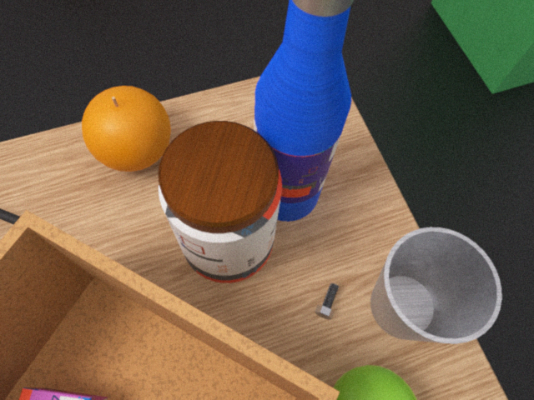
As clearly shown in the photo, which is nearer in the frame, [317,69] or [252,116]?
[317,69]

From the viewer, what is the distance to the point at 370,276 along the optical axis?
1.209ft

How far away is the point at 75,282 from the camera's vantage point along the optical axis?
0.332 m

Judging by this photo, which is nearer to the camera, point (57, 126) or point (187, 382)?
point (187, 382)

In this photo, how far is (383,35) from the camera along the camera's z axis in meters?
1.576

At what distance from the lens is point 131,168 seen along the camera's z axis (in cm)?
36.9

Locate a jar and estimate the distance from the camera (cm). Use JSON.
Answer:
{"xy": [221, 198], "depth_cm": 25.2}

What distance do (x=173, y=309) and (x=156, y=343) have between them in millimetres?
121

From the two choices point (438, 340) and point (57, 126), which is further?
point (57, 126)

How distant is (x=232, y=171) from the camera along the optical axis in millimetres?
259

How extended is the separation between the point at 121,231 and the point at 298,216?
15.2 cm

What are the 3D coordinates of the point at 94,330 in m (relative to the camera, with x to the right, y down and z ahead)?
(-0.133, 0.101, 0.340)

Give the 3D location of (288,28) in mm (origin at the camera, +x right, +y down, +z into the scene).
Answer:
(10, -84, 216)

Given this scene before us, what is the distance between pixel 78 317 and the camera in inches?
13.50

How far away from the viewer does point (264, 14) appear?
5.234 feet

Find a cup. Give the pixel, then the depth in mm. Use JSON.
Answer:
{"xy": [436, 288], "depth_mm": 349}

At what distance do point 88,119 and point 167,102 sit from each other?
9.8 centimetres

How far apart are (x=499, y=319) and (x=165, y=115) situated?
3.741ft

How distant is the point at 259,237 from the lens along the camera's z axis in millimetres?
280
